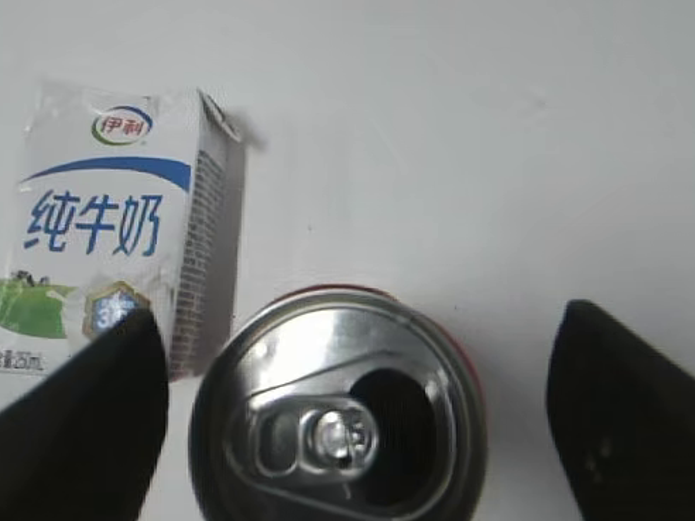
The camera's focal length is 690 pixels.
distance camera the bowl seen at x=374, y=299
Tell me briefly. I can't see the bowl here.
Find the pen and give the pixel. I can't answer that: there isn't a pen in the photo.
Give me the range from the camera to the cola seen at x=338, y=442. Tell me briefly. The cola seen at x=338, y=442 has a depth from the camera of 125 mm.
